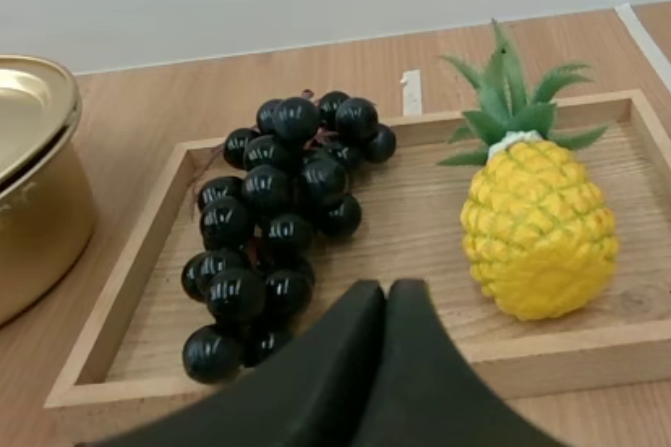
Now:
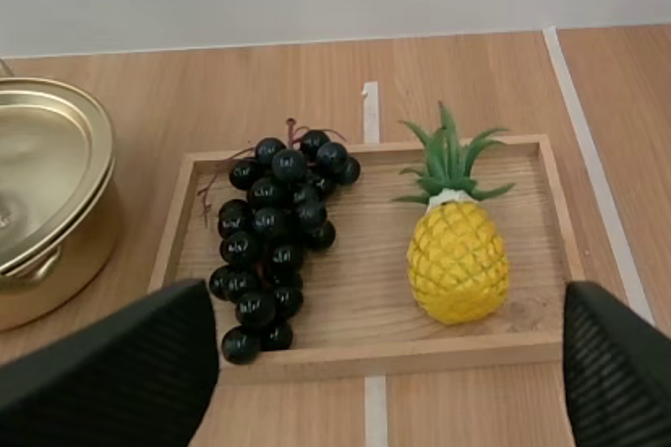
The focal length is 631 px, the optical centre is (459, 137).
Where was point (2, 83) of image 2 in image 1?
out of view
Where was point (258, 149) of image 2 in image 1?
[260, 115]
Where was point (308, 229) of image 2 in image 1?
[320, 197]
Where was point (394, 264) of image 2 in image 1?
[445, 254]
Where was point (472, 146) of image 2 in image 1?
[543, 85]
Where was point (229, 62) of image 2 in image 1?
[247, 67]
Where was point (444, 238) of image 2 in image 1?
[514, 179]
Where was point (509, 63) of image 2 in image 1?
[579, 41]
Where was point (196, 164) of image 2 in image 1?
[190, 153]
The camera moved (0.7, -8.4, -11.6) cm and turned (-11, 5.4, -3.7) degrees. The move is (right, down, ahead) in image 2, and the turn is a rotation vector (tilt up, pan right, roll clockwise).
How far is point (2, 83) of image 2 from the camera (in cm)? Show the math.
Same point in image 1: out of view, so can't triangulate
Depth by eye ≈ 41.5 cm
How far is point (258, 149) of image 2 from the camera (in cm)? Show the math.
Same point in image 1: (260, 115)
Lens distortion: small
Without the rotation = (260, 115) rotated by (11, -5.4, 3.7) degrees = (192, -28)
Shift in y = -28 - 149 = -177 px
Pixels from centre = -28 - 137 = -165 px
Depth = (focal length · move down - pixels from centre · move ahead) / shift = (631 · (-8.4) - (-165) · (-11.6)) / (-177) = (-5300.4 - 1914) / (-177) = -7214.4 / (-177) = 40.8 cm
